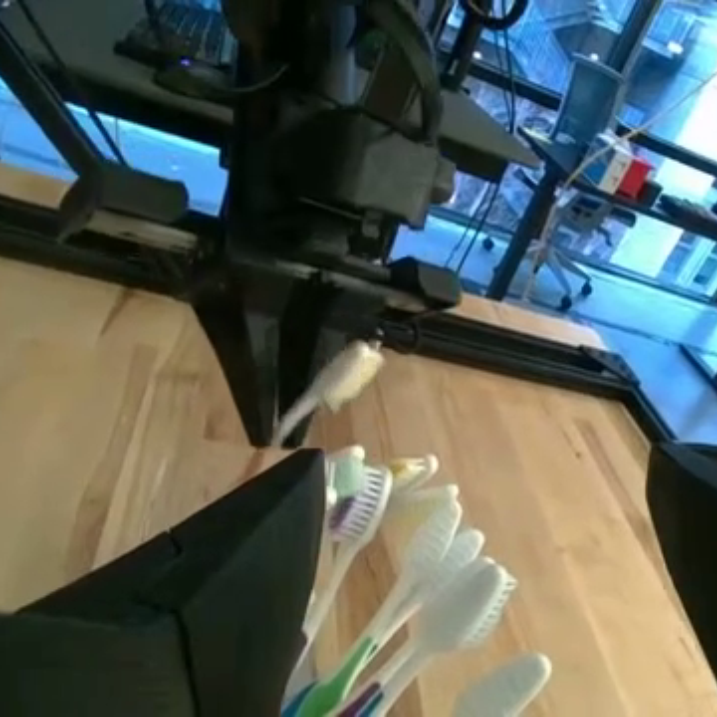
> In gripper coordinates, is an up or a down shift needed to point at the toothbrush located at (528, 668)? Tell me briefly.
It's down.
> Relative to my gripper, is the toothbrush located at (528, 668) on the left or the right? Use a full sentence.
Horizontally, the toothbrush located at (528, 668) is offset from the gripper to the right.
